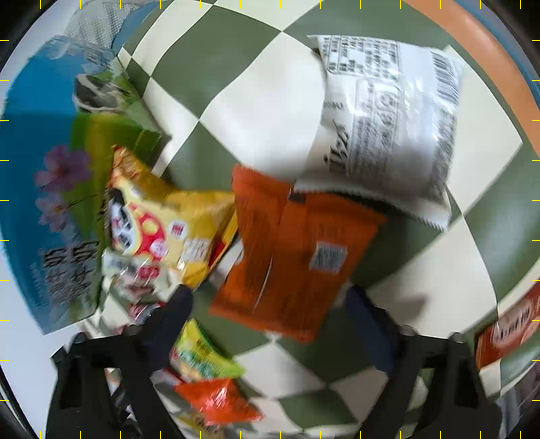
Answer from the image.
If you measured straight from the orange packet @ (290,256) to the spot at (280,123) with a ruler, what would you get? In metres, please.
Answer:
0.064
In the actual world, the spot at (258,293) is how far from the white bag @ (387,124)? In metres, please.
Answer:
0.109
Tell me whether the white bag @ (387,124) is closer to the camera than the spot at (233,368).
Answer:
yes
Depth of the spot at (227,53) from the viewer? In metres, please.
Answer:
0.084
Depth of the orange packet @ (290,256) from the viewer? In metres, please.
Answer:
0.103
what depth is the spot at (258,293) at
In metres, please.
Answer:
0.115
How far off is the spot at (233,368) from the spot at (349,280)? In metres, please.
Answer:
0.128
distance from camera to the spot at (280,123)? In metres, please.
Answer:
0.087
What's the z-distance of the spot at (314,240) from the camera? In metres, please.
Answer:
0.097
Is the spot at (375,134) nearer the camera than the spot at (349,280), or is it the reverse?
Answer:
spot at (375,134)
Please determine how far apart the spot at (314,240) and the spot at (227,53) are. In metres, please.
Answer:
0.112
